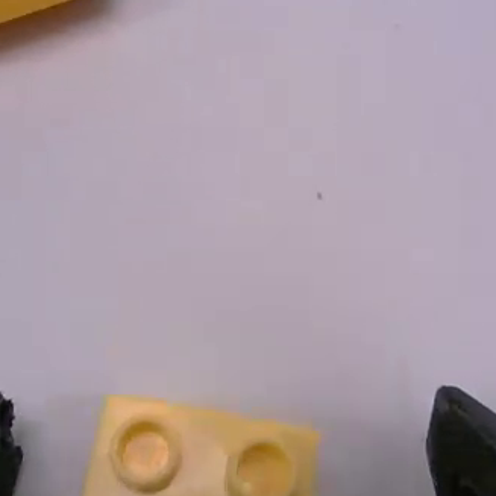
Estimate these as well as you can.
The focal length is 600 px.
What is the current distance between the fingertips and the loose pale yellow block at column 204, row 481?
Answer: 0.6 inches
